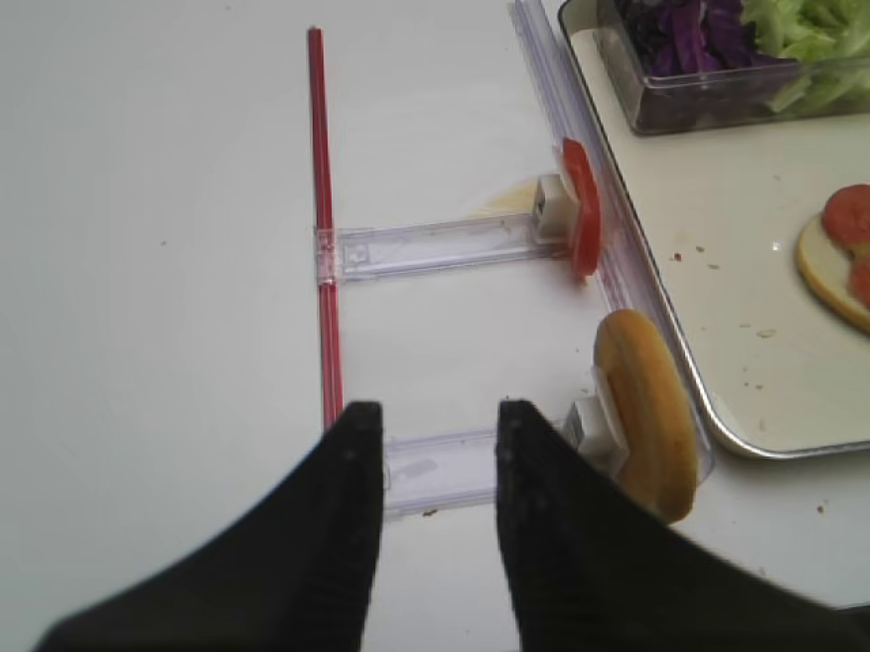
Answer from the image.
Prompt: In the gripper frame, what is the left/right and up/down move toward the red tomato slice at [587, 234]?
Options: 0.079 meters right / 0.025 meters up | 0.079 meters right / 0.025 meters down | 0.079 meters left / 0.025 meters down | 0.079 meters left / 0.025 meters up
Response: 0.079 meters right / 0.025 meters down

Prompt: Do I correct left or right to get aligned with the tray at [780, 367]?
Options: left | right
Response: right

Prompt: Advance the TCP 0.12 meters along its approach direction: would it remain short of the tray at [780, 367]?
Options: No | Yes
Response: Yes

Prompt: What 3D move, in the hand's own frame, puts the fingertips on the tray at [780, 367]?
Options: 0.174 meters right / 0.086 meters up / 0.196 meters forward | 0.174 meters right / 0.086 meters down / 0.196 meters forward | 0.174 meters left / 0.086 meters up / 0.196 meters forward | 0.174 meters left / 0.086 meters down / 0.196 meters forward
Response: 0.174 meters right / 0.086 meters down / 0.196 meters forward

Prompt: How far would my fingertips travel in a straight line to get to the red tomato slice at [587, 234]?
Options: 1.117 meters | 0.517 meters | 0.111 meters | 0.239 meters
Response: 0.239 meters

